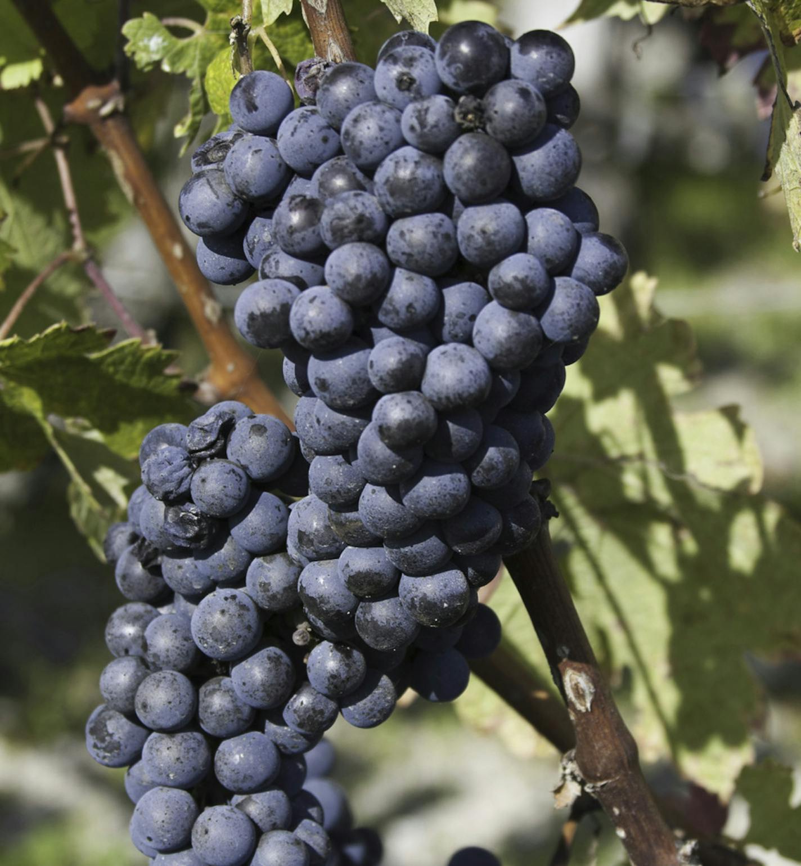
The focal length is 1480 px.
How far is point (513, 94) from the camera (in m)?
0.278
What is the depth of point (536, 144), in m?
0.283
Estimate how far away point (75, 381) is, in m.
0.403
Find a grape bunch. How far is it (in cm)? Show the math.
Position in the image: (414, 318)
Edges: (409, 32), (419, 692)
Size in the image = sqrt((419 - 409)^2 + (692 - 32)^2) = 660 px
True size ≈ 12.9 cm
Depth = focal length * true size / size in the image = 1480 * 12.9 / 660 = 28.9 cm
